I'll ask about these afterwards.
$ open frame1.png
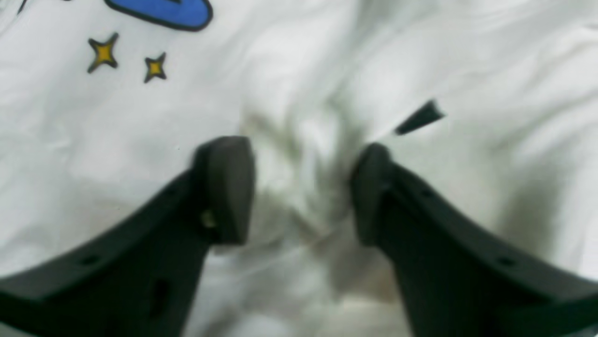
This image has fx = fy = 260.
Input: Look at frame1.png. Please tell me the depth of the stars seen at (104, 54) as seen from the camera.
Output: 6.5 inches.
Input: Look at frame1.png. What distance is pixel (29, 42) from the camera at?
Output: 7.3 inches.
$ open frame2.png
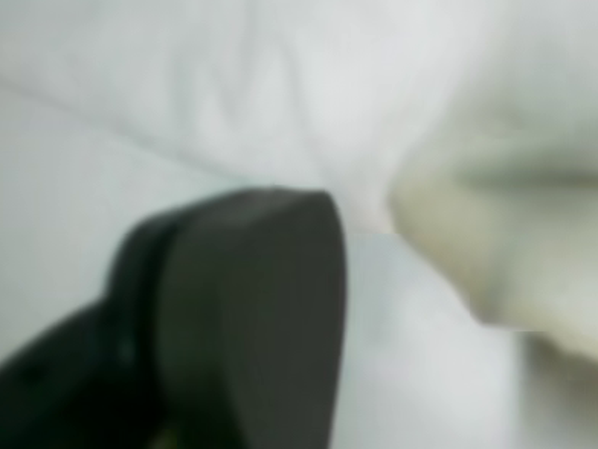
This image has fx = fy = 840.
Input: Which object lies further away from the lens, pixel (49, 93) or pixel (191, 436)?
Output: Pixel (49, 93).
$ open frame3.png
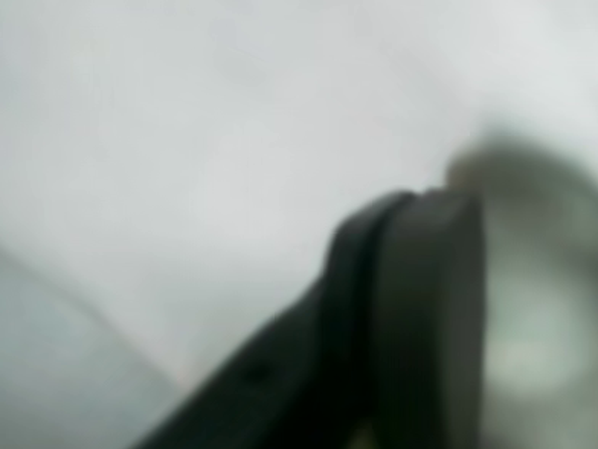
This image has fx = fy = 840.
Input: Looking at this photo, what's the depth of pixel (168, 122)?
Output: 6.1 inches.
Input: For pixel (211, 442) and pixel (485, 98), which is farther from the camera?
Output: Pixel (485, 98).
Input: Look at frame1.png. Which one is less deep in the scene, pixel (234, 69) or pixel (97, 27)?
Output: Pixel (234, 69).
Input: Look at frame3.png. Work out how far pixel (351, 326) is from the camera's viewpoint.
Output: 3.5 inches.
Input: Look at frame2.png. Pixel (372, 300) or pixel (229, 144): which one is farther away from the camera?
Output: Pixel (229, 144).
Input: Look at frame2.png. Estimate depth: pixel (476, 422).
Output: 6.0 inches.
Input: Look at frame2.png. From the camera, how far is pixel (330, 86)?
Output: 7.3 inches.
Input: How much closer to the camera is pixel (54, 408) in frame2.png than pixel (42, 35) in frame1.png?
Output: 4.2 inches.
